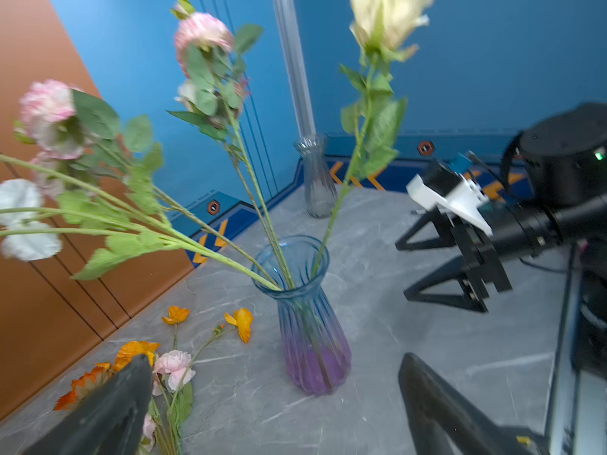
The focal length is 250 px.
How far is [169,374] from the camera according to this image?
428mm

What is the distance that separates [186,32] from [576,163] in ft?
1.37

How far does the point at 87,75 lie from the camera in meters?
0.47

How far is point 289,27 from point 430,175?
760 mm

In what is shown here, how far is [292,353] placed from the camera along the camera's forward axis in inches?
14.70

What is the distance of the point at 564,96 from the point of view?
562mm

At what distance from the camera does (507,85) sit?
60.2cm

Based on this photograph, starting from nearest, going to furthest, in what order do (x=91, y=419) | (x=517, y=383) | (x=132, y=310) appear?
(x=91, y=419) → (x=517, y=383) → (x=132, y=310)

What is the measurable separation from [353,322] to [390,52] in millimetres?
411

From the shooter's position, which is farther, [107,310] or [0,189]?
[107,310]

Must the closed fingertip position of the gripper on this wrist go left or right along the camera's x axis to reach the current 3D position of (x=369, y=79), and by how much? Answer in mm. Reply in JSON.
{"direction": "right", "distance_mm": 68}

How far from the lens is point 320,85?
0.87 meters

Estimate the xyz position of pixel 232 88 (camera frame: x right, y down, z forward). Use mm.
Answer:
(-99, -179, 338)

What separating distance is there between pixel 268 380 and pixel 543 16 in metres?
0.80

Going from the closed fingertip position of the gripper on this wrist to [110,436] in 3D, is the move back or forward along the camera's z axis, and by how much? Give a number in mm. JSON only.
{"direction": "back", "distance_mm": 23}

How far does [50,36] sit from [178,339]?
607 millimetres

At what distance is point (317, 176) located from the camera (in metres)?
0.73

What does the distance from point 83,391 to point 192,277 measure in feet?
1.06

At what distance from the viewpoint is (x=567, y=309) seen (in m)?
0.45

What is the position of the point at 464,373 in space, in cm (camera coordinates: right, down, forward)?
(22.8, 19.7, 40.0)

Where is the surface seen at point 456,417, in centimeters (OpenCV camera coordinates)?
(3.9, 4.6, 7.2)

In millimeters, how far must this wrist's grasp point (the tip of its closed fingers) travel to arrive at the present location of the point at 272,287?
219

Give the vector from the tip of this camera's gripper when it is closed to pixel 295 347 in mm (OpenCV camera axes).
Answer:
(-2, 110, 270)

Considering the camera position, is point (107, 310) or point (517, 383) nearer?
point (517, 383)

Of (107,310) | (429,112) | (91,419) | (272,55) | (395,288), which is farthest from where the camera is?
(272,55)

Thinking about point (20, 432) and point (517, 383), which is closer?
point (517, 383)

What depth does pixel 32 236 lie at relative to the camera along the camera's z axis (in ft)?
0.63
